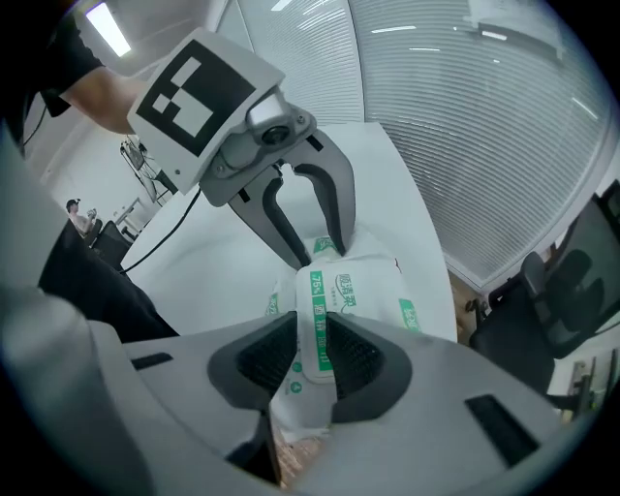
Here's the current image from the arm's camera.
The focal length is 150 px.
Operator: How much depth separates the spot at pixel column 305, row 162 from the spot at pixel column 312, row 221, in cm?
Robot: 12.1 centimetres
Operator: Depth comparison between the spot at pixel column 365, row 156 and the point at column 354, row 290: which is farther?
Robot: The spot at pixel column 365, row 156
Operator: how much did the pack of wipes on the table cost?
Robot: Can't tell from the photo.
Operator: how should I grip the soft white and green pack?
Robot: Gently, so it doesn't get crushed.
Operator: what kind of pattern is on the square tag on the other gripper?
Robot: Black and white blocky fiducial marker.
